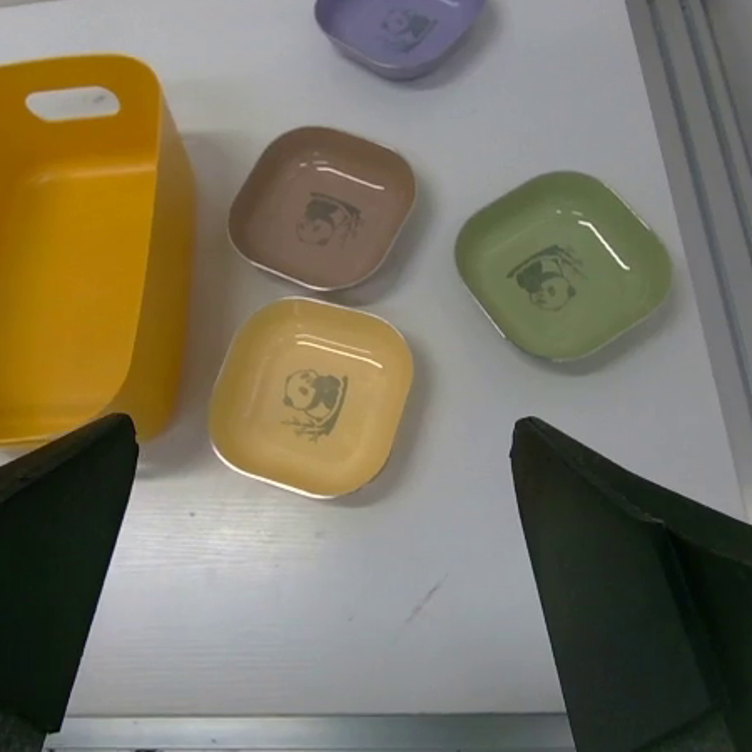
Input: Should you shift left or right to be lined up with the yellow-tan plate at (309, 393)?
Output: left
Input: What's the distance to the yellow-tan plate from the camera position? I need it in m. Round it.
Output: 0.52 m
